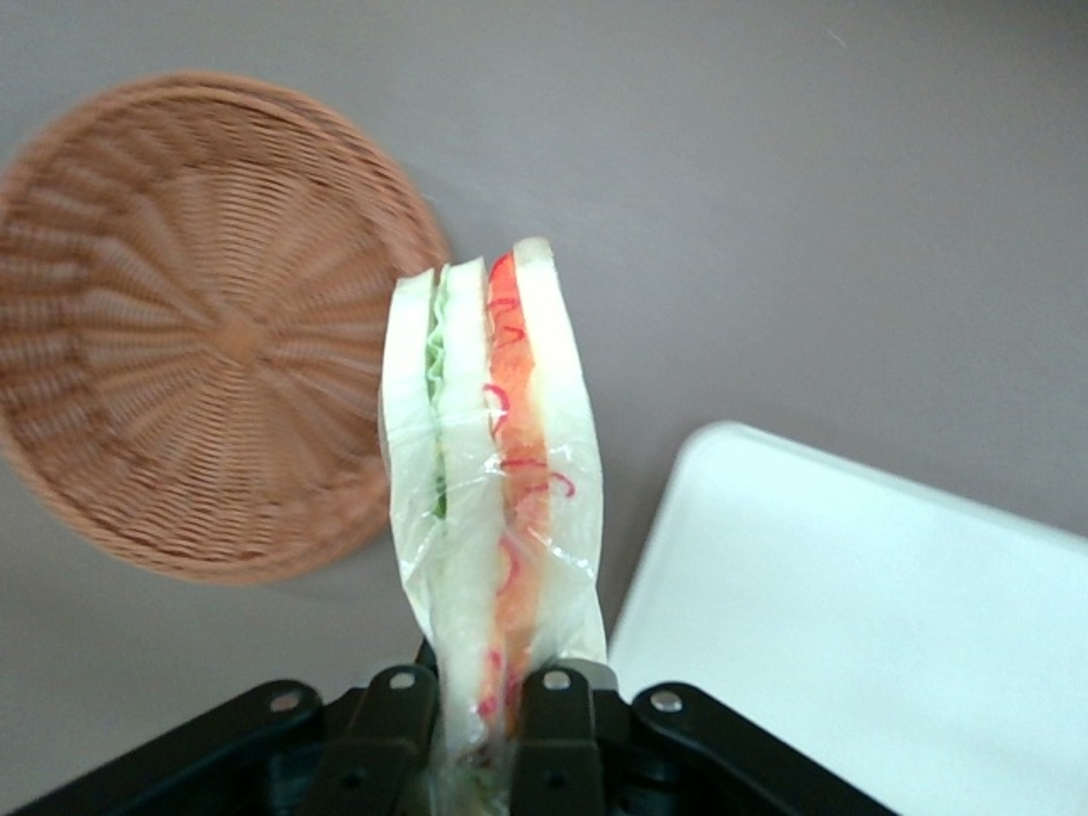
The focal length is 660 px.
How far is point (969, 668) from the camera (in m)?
0.456
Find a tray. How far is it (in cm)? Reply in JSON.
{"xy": [849, 631], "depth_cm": 45.3}
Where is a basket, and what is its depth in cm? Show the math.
Location: (187, 325)
Opposite edges: (142, 565), (257, 82)
Size in pixels = √((257 - 142)² + (565 - 82)²) = 497 px
Actual size ≈ 29.0 cm
Distance = focal length · actual size / size in pixels = 660 · 29.0 / 497 = 38.5 cm
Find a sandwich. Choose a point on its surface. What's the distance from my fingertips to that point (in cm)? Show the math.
Where the fingertips would meet: at (499, 628), depth ≈ 16.3 cm
Sandwich: at (493, 493), depth ≈ 14.2 cm
Ahead = object depth - fingertip depth = 14.2 - 16.3 = -2.1 cm
Right of the fingertips ≈ 0.0 cm
Down from the fingertips ≈ -3.6 cm
Straight-line distance = √(ahead² + right² + down²) = √((-2.1)² + 0.0² + (-3.6)²) = 4.2 cm
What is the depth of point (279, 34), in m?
0.407
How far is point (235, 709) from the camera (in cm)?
10.7
